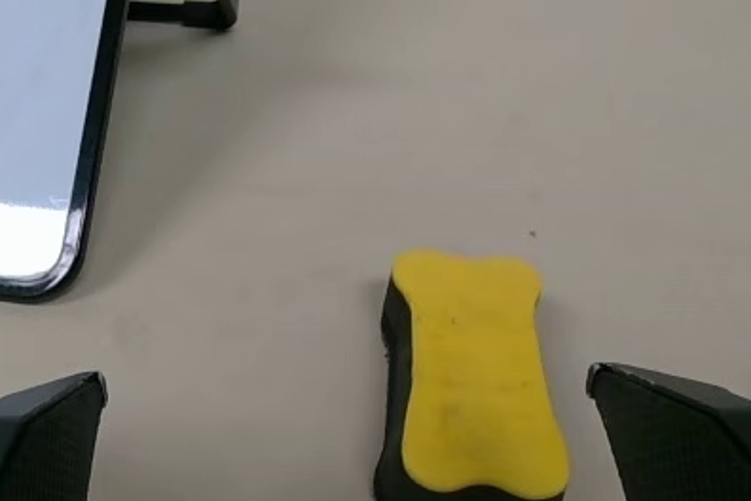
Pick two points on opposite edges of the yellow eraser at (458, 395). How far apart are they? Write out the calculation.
True size ≈ 3.3 cm
Endpoints: (388, 393), (548, 399)
Size in the image = sqrt((548 - 388)^2 + (399 - 393)^2) = 160 px
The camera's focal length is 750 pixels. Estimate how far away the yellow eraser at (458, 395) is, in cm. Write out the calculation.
Distance = focal length * true size / size in the image = 750 * 3.3 / 160 = 15.5 cm
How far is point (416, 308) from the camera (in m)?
0.169
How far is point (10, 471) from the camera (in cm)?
7.1
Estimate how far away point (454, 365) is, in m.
0.160
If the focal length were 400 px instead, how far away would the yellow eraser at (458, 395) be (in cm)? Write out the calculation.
Distance = focal length * true size / size in the image = 400 * 3.3 / 160 = 8.2 cm
